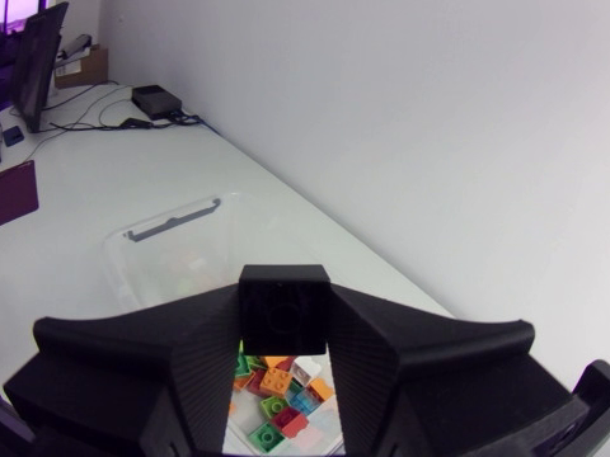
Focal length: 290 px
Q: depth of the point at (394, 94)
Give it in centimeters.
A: 46.7 cm.
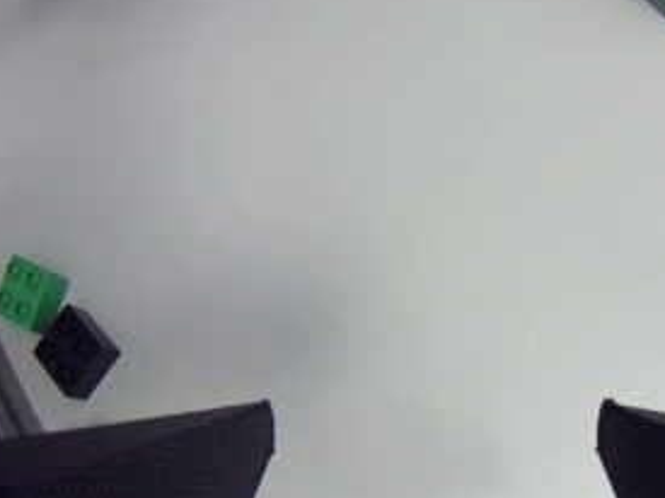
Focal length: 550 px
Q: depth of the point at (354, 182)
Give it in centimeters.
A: 26.4 cm.
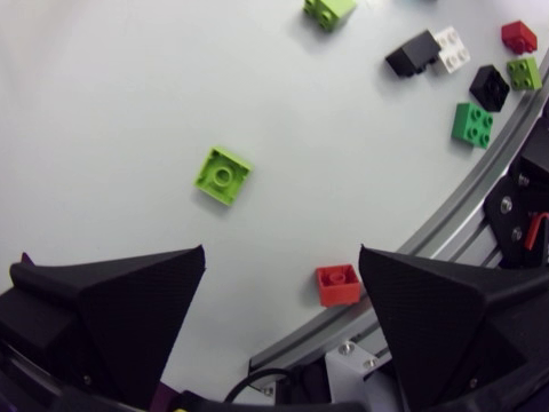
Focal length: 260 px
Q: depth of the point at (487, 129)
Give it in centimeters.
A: 15.8 cm.
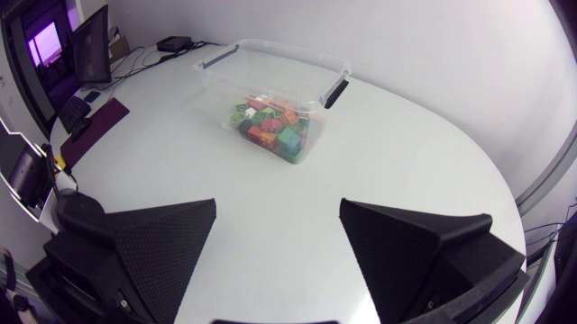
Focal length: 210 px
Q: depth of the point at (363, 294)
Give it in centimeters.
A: 25.0 cm.
